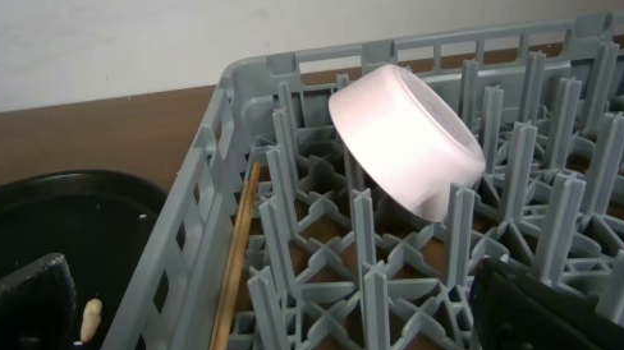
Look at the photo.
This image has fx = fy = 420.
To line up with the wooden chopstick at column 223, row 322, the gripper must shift left.
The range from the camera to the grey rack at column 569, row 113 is 31.4 cm.
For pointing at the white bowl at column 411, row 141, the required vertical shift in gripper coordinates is down.
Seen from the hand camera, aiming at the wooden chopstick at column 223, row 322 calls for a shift down.
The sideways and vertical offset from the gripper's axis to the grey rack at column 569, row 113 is 23.1 cm right and 5.1 cm down.
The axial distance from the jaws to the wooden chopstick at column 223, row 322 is 10.4 cm.
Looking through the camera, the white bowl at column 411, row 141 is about 25.5 cm away.
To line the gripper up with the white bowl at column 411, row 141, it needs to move 8.8 cm right.
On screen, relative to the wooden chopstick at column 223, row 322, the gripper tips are higher.
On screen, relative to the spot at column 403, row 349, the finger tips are higher.
